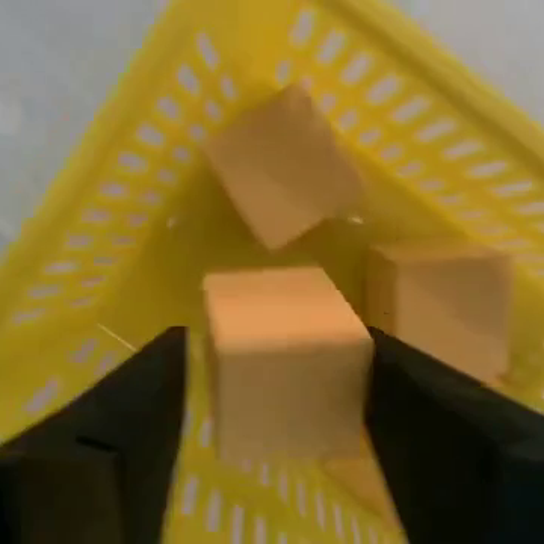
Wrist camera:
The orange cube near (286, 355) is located 0.019 m from the end effector's fingertips.
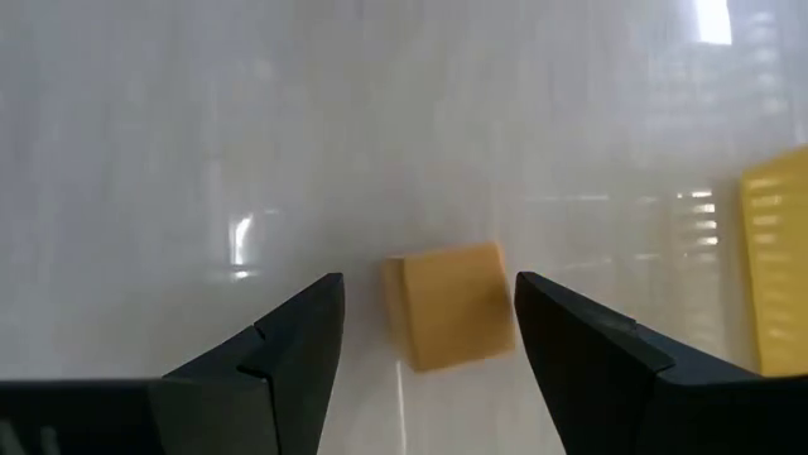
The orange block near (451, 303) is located 0.011 m from the end effector's fingertips.
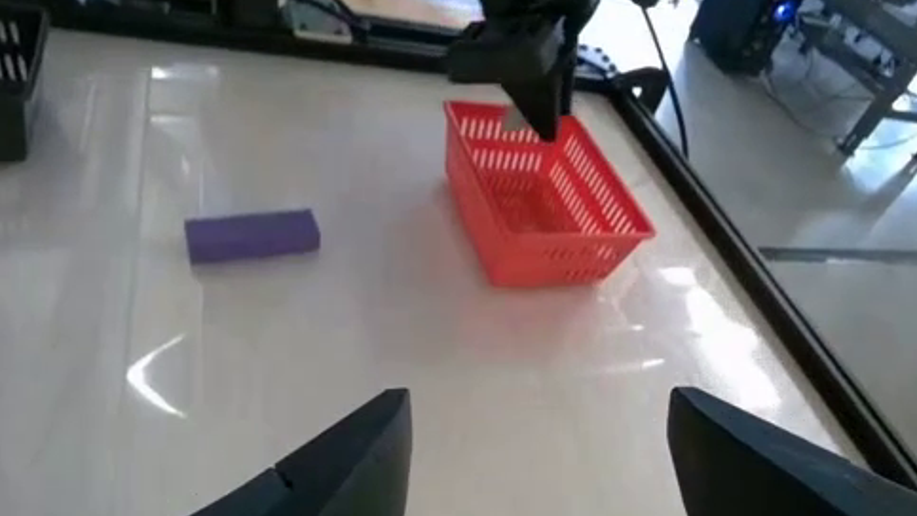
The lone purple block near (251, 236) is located 0.305 m from the end effector's fingertips.
